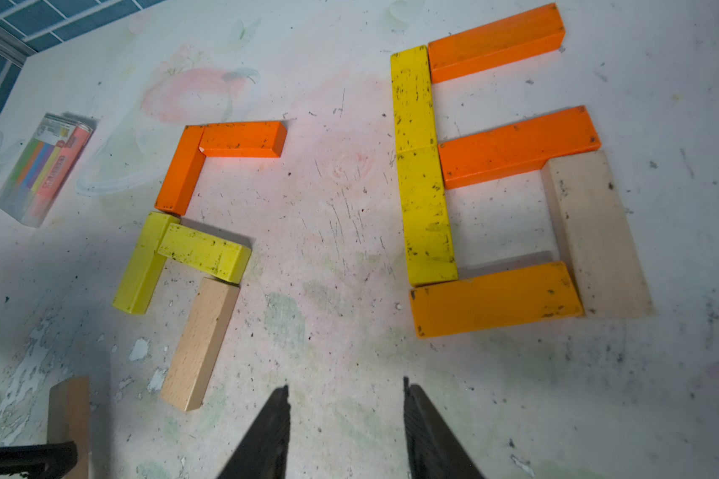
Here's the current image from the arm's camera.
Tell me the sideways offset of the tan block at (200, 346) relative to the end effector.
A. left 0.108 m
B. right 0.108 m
A. left 0.108 m
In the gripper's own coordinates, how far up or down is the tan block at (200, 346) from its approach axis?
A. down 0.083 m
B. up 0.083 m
A. down 0.083 m
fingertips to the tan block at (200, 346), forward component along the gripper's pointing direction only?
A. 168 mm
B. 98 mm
B. 98 mm
